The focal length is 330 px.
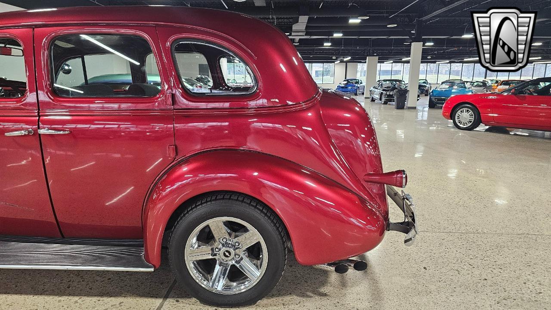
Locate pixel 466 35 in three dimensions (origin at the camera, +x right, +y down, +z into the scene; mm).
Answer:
(10489, -6587, 18266)

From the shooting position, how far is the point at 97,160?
2.04 m

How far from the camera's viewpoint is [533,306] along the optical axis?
6.95 feet

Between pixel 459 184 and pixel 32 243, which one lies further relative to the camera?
pixel 459 184

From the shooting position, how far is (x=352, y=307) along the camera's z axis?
2.13 meters

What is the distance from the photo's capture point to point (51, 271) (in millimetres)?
2465

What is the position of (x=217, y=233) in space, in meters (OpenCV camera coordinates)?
(-0.35, 0.47, 2.01)

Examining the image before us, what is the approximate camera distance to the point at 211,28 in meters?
2.02

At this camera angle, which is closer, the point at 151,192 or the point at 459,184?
the point at 151,192

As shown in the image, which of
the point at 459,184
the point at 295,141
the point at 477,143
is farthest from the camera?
the point at 477,143

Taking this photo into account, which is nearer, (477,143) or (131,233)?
(131,233)

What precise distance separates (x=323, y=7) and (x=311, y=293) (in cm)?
1466

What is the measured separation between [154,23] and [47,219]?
1454mm

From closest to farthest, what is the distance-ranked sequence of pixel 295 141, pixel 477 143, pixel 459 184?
pixel 295 141
pixel 459 184
pixel 477 143

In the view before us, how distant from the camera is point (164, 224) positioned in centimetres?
198

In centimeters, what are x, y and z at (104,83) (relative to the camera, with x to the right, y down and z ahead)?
(-113, -47, 220)

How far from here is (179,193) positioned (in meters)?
1.92

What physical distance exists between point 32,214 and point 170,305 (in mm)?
1092

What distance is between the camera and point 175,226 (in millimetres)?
1976

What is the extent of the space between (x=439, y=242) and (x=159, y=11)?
114 inches

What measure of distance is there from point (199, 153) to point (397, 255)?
1869 millimetres

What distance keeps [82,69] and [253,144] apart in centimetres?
144

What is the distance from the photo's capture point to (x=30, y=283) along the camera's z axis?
7.61 ft
